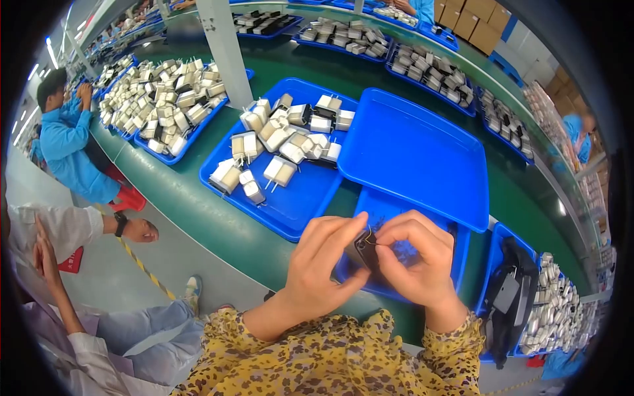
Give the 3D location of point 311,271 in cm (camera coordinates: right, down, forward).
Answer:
(-0.3, 6.4, 17.5)

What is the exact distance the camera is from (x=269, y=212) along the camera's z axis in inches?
13.83

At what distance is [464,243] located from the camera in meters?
0.319

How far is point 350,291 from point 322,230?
0.252ft

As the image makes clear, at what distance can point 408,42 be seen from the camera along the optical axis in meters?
0.788

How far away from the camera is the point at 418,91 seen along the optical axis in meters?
0.577

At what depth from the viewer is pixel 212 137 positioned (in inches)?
16.83

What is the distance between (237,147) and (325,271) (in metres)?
0.273

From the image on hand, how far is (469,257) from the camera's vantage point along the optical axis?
306mm

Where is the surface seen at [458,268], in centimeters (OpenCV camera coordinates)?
(27.7, 13.2, 30.5)

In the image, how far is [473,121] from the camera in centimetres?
56.2

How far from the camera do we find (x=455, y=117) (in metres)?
0.547

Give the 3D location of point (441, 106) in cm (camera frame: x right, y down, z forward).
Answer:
(44.6, -33.3, 56.0)

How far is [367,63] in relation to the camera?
631mm
